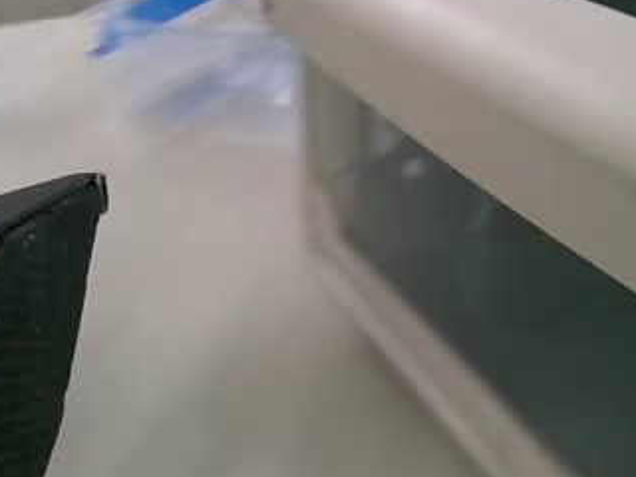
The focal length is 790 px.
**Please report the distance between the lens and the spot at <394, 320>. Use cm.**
Around 26.9 centimeters.

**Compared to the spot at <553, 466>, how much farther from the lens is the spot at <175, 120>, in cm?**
Around 28.8 centimeters.

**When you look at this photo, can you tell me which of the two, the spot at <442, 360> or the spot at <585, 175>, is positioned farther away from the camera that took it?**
The spot at <442, 360>.

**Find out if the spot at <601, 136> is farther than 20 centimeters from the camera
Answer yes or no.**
No.

